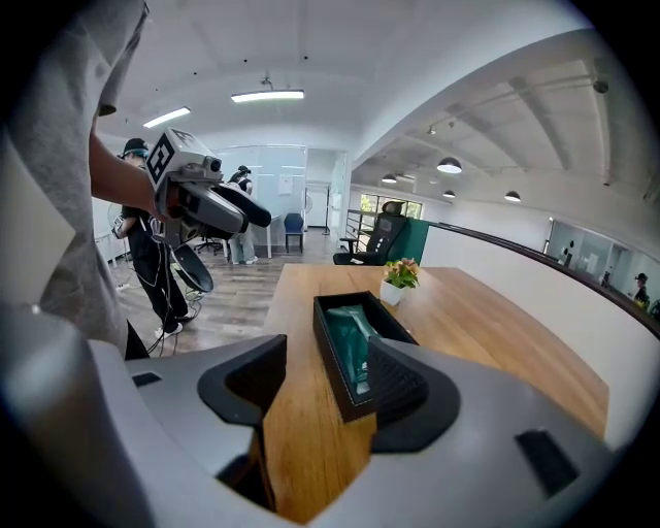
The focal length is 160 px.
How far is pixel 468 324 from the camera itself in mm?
363

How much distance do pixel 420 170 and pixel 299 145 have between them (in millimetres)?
4435

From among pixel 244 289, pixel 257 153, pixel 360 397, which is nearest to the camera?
pixel 360 397

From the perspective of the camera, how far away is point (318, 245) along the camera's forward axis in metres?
4.02

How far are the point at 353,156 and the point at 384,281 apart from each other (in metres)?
3.90

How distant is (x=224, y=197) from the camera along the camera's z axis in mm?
200

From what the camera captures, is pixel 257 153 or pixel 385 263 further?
pixel 257 153

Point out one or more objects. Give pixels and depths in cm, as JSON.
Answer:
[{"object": "pack", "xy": [352, 335], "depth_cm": 22.6}, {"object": "box", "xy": [333, 347], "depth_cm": 20.4}]

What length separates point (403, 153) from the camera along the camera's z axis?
164.89 inches

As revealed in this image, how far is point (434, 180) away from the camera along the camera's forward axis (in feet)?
16.51

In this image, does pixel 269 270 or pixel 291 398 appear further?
pixel 269 270

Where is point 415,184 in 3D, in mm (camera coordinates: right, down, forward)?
(3187, -2904, 5090)

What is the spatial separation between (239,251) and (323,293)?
2.62 meters

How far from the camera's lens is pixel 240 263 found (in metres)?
2.58

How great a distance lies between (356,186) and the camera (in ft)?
16.66

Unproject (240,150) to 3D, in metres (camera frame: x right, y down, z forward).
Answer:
(-2.125, -2.636, 2.922)

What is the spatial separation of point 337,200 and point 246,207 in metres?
4.22

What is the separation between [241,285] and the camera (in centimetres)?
190.9
